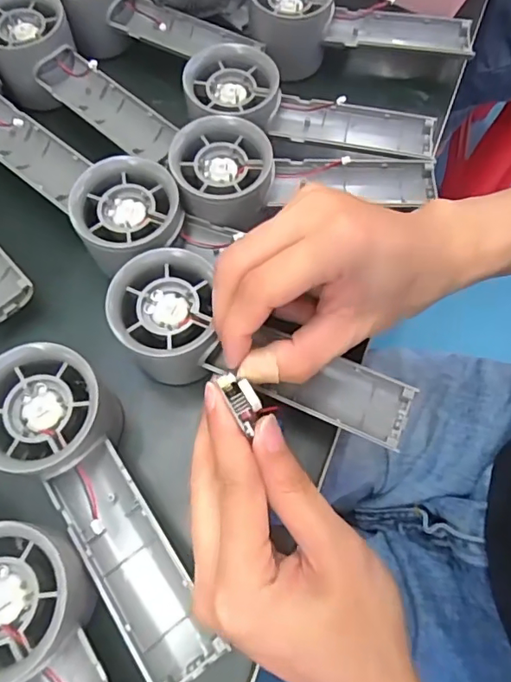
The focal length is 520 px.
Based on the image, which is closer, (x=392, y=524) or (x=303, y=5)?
(x=303, y=5)

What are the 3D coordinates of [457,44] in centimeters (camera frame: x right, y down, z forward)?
(14.8, -21.8, 36.2)

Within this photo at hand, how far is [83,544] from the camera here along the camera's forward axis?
24.6 centimetres

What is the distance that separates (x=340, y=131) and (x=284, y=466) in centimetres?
22.1

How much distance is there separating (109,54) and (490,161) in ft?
2.742

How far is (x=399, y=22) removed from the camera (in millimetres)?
352

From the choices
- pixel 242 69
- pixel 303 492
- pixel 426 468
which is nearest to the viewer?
pixel 303 492

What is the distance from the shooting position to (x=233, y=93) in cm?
31.0

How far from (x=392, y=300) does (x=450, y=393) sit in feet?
0.726

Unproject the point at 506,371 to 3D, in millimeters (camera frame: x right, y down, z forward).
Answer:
(218, 24, 451)

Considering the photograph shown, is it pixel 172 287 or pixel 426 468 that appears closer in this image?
pixel 172 287

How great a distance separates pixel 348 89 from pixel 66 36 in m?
0.199

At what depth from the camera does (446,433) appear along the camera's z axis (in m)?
0.422

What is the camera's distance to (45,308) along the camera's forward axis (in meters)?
0.321

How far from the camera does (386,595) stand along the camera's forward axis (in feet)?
0.700

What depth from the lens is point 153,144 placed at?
327 mm

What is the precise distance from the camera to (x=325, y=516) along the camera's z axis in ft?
0.710

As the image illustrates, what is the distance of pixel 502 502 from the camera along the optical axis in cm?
39.0

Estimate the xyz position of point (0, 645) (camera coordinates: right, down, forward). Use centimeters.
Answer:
(-9.9, 11.7, 21.7)

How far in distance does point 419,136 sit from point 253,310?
19.5cm

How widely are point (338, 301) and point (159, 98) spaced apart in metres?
0.230

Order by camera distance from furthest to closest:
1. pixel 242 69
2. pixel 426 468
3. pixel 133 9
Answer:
pixel 426 468 → pixel 133 9 → pixel 242 69

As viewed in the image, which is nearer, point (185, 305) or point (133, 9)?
point (185, 305)
